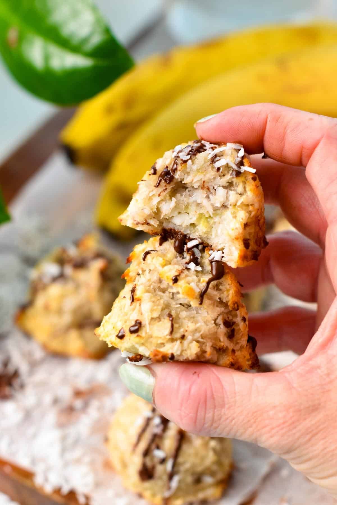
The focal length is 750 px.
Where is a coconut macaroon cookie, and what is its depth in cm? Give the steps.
Location: (179, 307)
Edges: (123, 275), (255, 344)
Size in pixels = √((255 - 123)² + (344 - 275)²) = 149 px
Real size ≈ 4.9 cm
Distance from the camera = focal length · real size / size in pixels = 750 · 4.9 / 149 = 24.7 cm
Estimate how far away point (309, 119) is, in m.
0.255
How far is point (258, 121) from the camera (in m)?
0.264
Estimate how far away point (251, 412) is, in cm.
22.7
